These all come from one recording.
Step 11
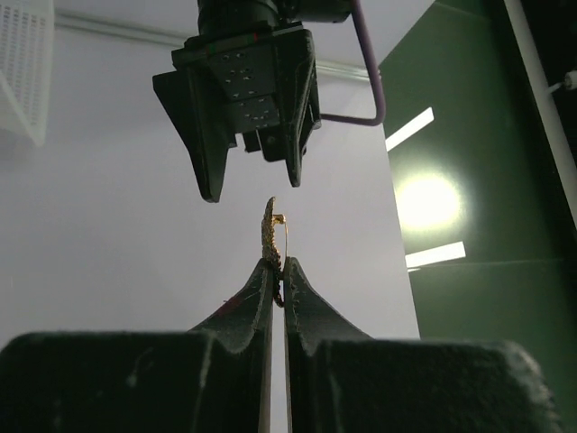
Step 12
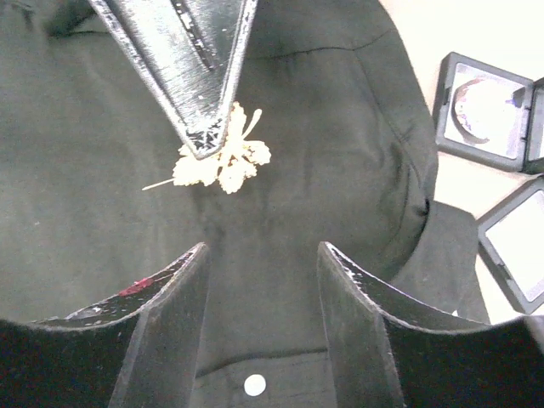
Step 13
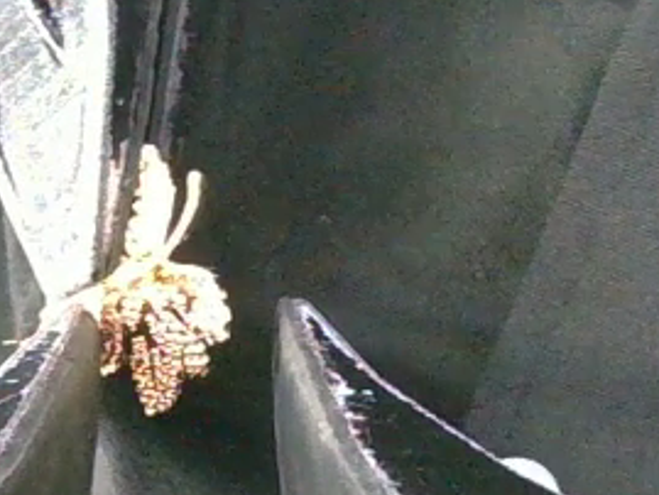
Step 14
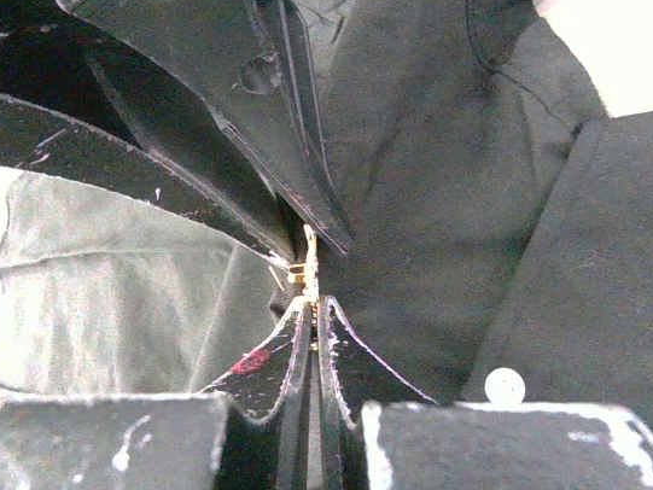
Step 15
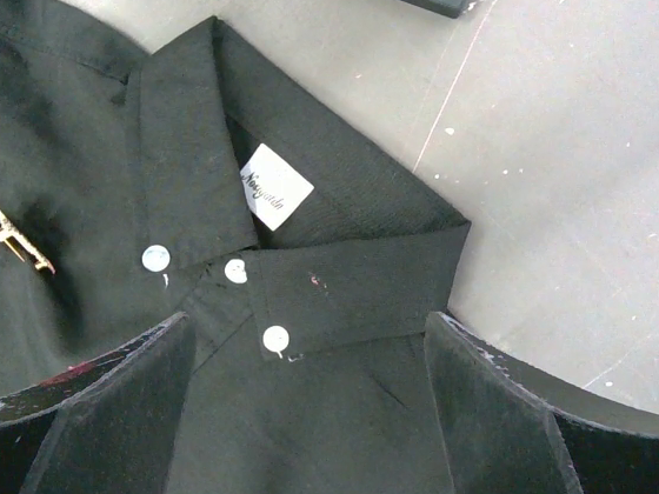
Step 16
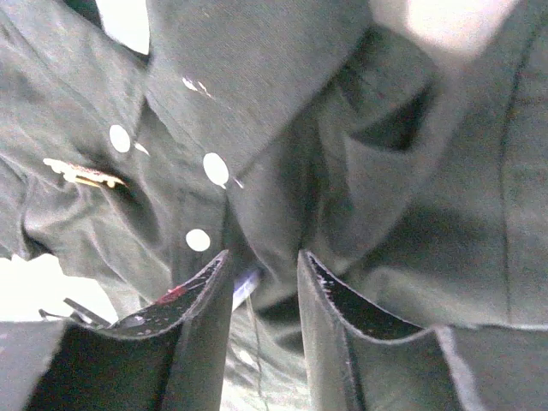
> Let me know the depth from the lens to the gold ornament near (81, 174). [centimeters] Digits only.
21.0
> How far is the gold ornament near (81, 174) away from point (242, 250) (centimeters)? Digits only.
11.7
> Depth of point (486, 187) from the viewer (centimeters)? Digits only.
10.8
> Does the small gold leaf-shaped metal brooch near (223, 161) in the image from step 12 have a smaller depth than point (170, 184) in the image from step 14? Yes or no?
No.
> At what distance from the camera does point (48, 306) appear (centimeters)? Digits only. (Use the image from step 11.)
62.0
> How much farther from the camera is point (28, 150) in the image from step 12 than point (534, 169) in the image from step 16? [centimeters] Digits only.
8.8
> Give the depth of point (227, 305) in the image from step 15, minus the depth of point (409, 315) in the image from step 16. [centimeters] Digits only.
4.8
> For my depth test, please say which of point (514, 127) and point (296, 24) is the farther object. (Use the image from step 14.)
point (514, 127)
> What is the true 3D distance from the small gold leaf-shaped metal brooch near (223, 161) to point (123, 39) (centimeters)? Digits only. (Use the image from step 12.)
5.9
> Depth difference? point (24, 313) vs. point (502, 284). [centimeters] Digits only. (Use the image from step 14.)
24.5
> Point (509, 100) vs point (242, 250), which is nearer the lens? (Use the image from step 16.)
point (509, 100)
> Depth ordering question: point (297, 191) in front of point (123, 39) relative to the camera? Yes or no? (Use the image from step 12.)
No.
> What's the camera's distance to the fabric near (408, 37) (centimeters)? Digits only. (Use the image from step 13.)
17.5
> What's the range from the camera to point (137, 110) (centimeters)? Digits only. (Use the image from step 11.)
78.6
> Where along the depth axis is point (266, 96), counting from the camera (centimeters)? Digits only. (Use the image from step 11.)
24.2
